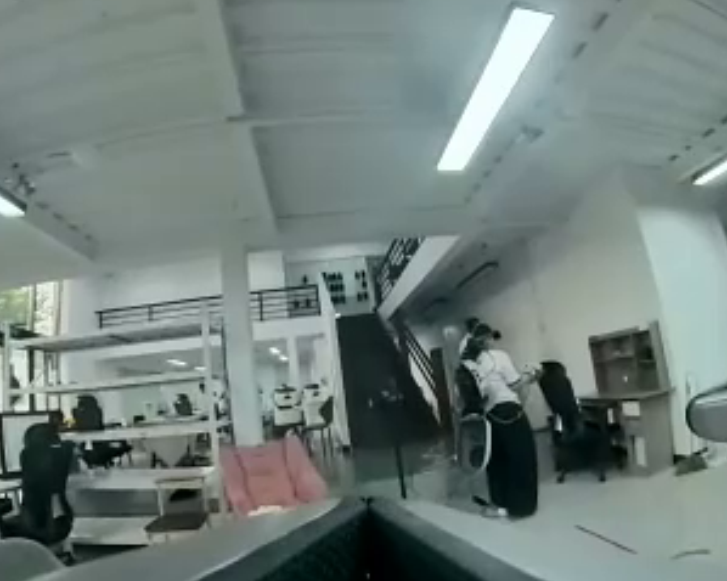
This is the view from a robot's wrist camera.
I'm wondering how far the surface at (596, 305) is from the surface at (613, 433). Give it in feet. 4.5
Which is closer to where the photo was taken from, the surface at (587, 407) or the surface at (74, 224)? surface at (74, 224)
For this photo, is the surface at (159, 137) or the surface at (652, 151) closer to the camera? surface at (159, 137)
The surface at (613, 433) is it farther from camera than the surface at (596, 305)? no
Depth estimate for the surface at (514, 127), please. Give it in feet. 8.5
